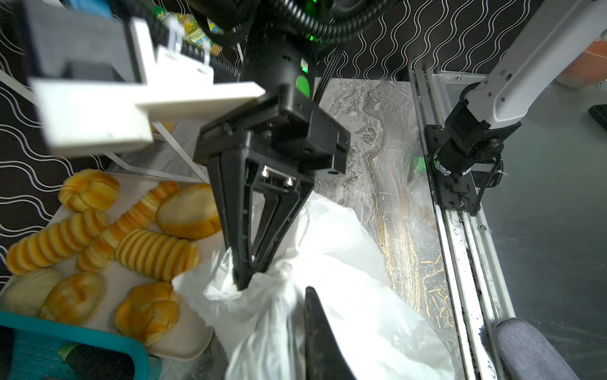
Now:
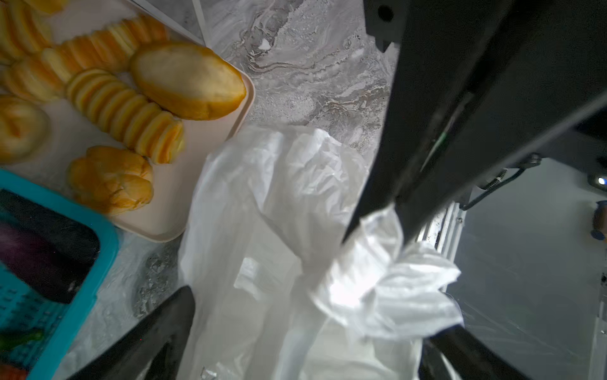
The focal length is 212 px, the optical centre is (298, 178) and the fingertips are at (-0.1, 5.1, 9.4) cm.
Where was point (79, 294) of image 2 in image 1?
out of view
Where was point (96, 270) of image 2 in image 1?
out of view
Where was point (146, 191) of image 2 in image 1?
[173, 311]
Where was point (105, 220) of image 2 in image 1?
[142, 347]
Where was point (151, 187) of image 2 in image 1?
[177, 306]
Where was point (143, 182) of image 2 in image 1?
[170, 304]
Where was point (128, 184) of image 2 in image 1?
[158, 309]
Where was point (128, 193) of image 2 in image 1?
[159, 318]
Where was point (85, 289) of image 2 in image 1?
out of view
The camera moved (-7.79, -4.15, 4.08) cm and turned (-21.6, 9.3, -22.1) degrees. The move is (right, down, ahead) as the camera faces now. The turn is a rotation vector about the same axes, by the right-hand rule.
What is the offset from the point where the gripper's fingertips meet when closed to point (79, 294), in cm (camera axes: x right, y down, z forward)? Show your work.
Same point in image 1: out of view, so can't triangulate
Depth ≈ 19.1 cm
Right of the camera ≈ -19.7 cm
Down from the camera ≈ 9.8 cm
From the fingertips = (right, down, depth) - fingertips = (-19.7, 9.8, 19.1) - (-0.1, 5.1, 9.4) = (-19.6, 4.7, 9.7) cm
Would closing now pinch that exact spot? no
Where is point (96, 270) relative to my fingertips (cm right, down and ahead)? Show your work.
Same point in image 1: out of view, so can't triangulate
Depth ≈ 19.6 cm
Right of the camera ≈ -18.6 cm
Down from the camera ≈ 8.0 cm
From the fingertips = (right, down, depth) - fingertips = (-18.6, 8.0, 19.6) - (-0.1, 5.1, 9.4) = (-18.5, 2.9, 10.2) cm
Would closing now pinch that exact spot? no
